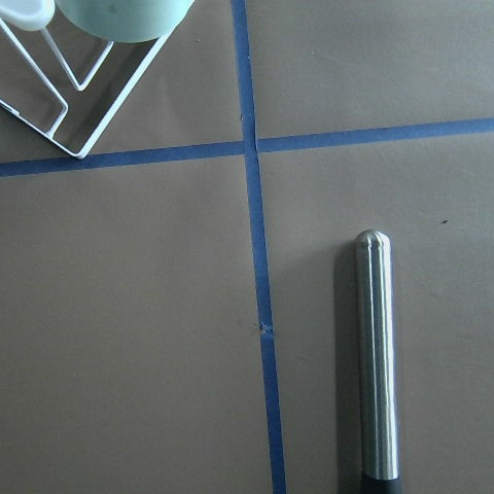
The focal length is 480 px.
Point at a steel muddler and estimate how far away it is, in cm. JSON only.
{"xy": [375, 359], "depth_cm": 34.0}
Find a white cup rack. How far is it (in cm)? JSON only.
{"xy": [29, 72], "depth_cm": 33.7}
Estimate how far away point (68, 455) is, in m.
0.350
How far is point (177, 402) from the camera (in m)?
0.349
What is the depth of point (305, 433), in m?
0.350
